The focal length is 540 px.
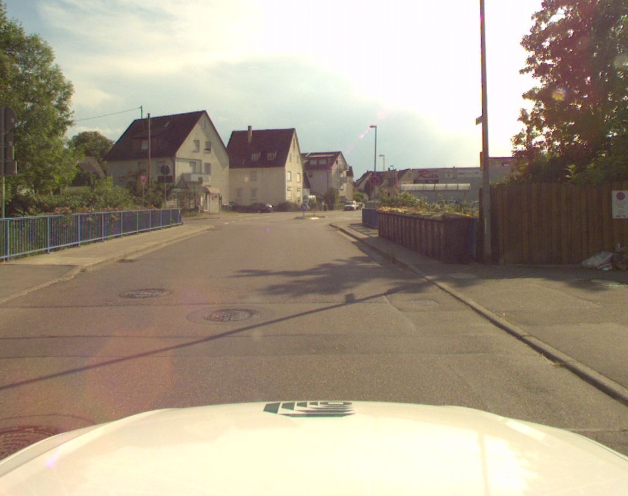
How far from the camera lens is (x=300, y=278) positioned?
34.7ft

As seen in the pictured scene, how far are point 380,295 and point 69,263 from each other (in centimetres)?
767

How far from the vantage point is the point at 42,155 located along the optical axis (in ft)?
83.5

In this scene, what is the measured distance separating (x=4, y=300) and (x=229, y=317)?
4041mm

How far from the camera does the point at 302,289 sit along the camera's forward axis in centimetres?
948

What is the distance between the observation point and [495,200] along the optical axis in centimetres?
1248

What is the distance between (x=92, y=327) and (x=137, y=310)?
100 centimetres

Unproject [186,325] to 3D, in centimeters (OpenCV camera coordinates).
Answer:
(-162, 95, 689)

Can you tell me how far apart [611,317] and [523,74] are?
19.4 meters

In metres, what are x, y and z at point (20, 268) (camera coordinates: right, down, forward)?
(-6.46, 0.41, 11.78)

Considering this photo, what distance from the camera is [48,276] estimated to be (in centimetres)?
1106

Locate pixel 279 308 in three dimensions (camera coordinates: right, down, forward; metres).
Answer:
(-0.52, 0.85, 8.06)

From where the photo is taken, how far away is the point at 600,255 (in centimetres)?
1195

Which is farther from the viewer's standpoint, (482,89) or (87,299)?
(482,89)

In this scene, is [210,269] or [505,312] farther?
[210,269]

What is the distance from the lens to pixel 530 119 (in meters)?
25.1

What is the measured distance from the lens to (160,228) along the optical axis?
26.5 m

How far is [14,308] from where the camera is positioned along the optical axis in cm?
826

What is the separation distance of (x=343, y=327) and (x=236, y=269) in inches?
219

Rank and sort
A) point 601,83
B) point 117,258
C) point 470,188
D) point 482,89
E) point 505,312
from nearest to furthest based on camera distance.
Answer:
point 505,312
point 482,89
point 117,258
point 601,83
point 470,188

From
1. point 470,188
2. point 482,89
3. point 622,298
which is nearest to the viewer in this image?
point 622,298

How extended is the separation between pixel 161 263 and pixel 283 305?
610 cm

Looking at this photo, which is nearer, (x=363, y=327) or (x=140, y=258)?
(x=363, y=327)
